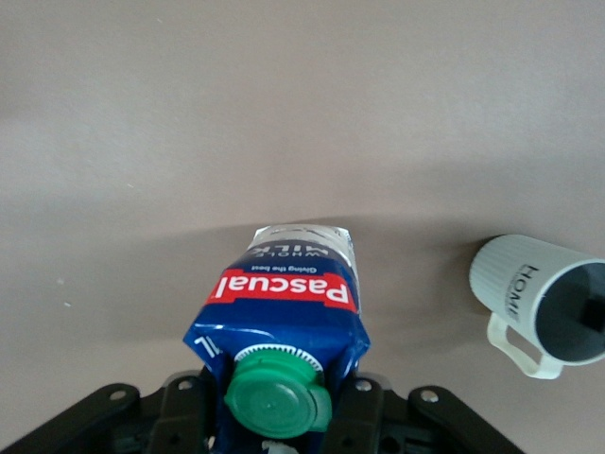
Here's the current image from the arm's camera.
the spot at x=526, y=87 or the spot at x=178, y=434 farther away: the spot at x=526, y=87
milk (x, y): x=284, y=294
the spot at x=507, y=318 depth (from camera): 30.4 centimeters
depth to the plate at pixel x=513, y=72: not in the image
